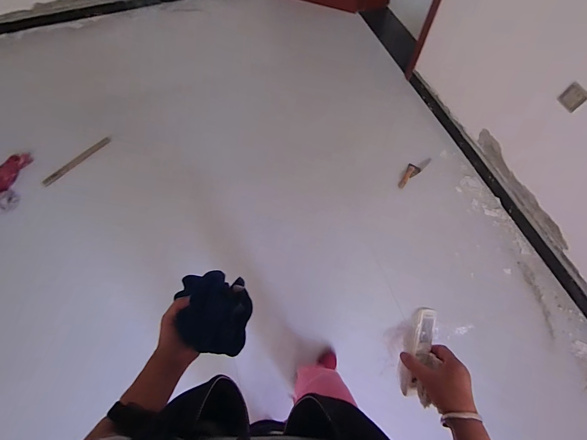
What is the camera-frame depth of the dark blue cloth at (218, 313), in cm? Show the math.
Edge pixels: (215, 270), (215, 354)
Physical size across the view ≈ 13.9 cm
Size in pixels = 354 - 270 = 84 px
Focal length ≈ 300 px
Distance = focal length · physical size / size in pixels = 300 · 13.9 / 84 = 49.6 cm
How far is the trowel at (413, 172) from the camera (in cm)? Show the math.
Edge pixels: (398, 187), (430, 158)
Physical size across the view ≈ 26.3 cm
Size in pixels = √((430 - 398)² + (187 - 158)²) = 43 px
Distance = focal length · physical size / size in pixels = 300 · 26.3 / 43 = 183.5 cm
